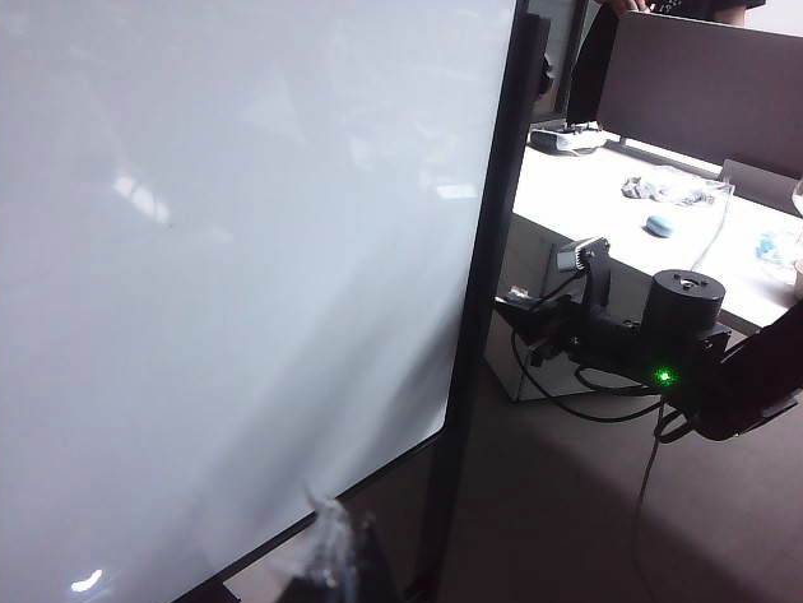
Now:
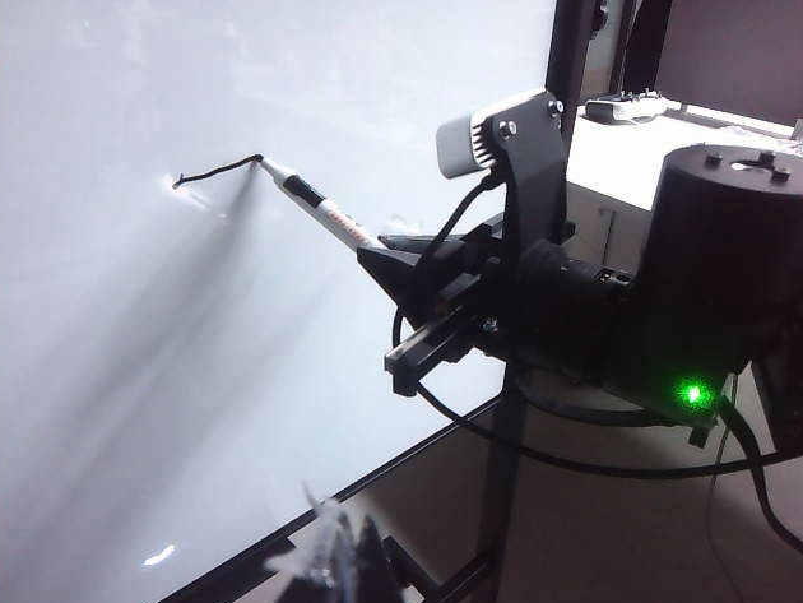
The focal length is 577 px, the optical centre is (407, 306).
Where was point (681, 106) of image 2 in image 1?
[620, 138]
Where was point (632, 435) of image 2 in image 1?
[567, 453]
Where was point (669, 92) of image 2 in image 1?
[609, 124]
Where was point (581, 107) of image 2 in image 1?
[528, 135]
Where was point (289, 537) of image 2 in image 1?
[225, 582]
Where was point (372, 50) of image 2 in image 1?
[328, 115]
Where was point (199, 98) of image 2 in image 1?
[153, 164]
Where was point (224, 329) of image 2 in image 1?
[170, 383]
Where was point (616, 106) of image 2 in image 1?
[559, 137]
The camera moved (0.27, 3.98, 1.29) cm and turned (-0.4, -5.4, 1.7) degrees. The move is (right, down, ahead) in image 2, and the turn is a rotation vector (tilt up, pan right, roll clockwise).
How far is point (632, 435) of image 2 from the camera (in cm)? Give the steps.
Same point in image 1: (567, 453)
Lens distortion: small
With the camera's turn undone = (567, 453) rotated by (0.4, 5.4, -1.7) degrees = (631, 448)
Disparity in y = 448 - 435 = 13 px
Pixels from centre = 448 - 306 = 142 px
Depth = (focal length × move down - pixels from centre × move ahead) / disparity = (577 × 3.98 - 142 × 1.29) / 13 = (2296.46 - 183.18) / 13 = 2113.28 / 13 = 162.6 cm
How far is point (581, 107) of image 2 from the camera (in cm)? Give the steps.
Same point in image 1: (528, 135)
Lens distortion: small
With the camera's turn undone = (528, 135) rotated by (0.4, 5.4, -1.7) degrees = (581, 122)
Disparity in y = 122 - 107 = 15 px
Pixels from centre = 122 - 306 = -184 px
Depth = (focal length × move down - pixels from centre × move ahead) / disparity = (577 × 3.98 - (-184) × 1.29) / 15 = (2296.46 - (-237.36)) / 15 = 2533.82 / 15 = 168.9 cm
